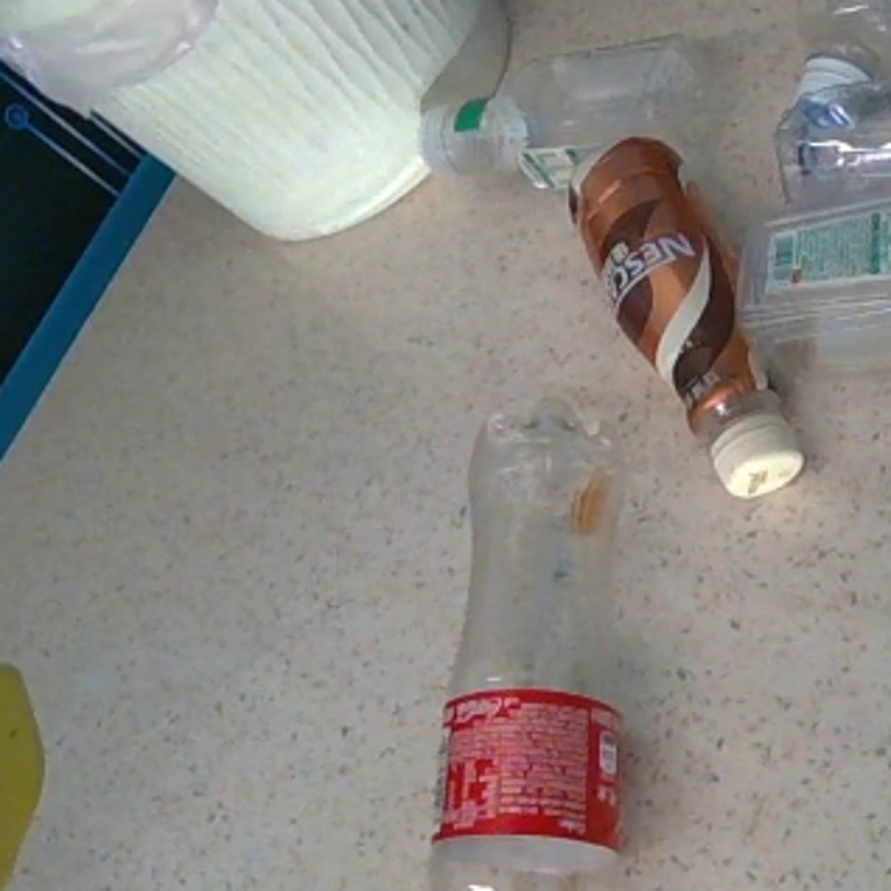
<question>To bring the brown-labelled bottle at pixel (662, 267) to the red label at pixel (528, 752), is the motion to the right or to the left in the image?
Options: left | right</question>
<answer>left</answer>
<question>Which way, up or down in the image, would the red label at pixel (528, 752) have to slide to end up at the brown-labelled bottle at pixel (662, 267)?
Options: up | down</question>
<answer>up</answer>
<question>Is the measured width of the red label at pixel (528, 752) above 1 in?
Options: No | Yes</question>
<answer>Yes</answer>
